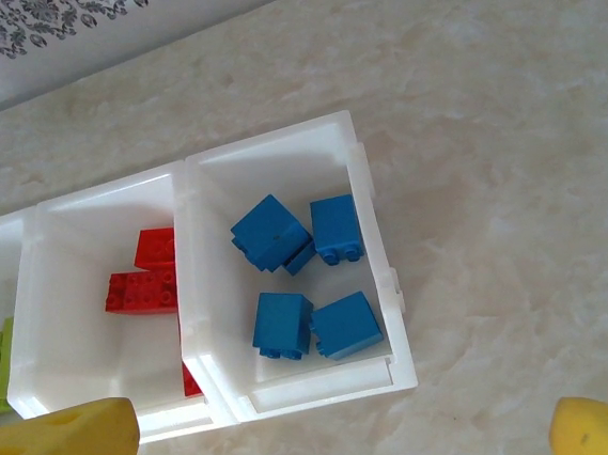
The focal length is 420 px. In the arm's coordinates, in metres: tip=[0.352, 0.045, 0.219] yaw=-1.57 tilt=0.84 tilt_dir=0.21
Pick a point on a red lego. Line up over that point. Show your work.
Red lego: pixel (155, 253)
Going straight down, the gripper lands at: (413, 421)
Error right in the image ≈ -0.196 m
Error up in the image ≈ 0.127 m
Image right, in the arm's axes = (cos(yaw), sin(yaw)) = (cos(-1.57), sin(-1.57)) = (0.001, -1.000)
Image up, in the arm's axes = (-sin(yaw), cos(yaw)) = (1.000, 0.001)
Move = error right × image right + error up × image up = -0.196 × (0.001, -1.000) + 0.127 × (1.000, 0.001) = (0.127, 0.196) m
Goal = tip + move = (0.352, 0.045) + (0.127, 0.196) = (0.479, 0.241) m
Length of the move = √(0.127² + 0.196²) = 0.234 m
Lined up to begin with (within 0.02 m)? 0.234 ≥ 0.02, so no
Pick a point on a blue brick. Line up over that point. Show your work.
Blue brick: pixel (345, 326)
Going straight down, the gripper lands at: (413, 421)
Error right in the image ≈ -0.039 m
Error up in the image ≈ 0.060 m
Image right, in the arm's axes = (cos(yaw), sin(yaw)) = (cos(-1.57), sin(-1.57)) = (0.001, -1.000)
Image up, in the arm's axes = (-sin(yaw), cos(yaw)) = (1.000, 0.001)
Move = error right × image right + error up × image up = -0.039 × (0.001, -1.000) + 0.060 × (1.000, 0.001) = (0.060, 0.039) m
Goal = tip + move = (0.352, 0.045) + (0.060, 0.039) = (0.412, 0.084) m
Length of the move = √(0.060² + 0.039²) = 0.072 m
Lined up to begin with (within 0.02 m)? 0.072 ≥ 0.02, so no
